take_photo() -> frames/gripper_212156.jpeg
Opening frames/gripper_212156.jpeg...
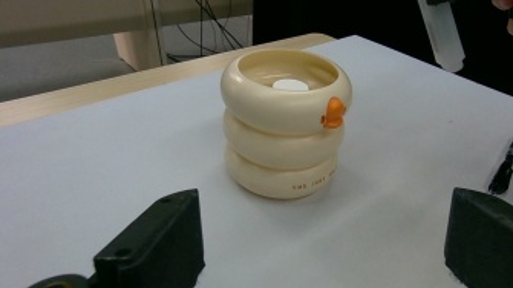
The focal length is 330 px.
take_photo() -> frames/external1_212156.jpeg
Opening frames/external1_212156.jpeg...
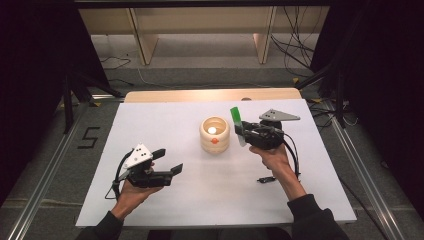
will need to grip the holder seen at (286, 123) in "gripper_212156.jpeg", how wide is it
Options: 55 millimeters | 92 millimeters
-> 92 millimeters
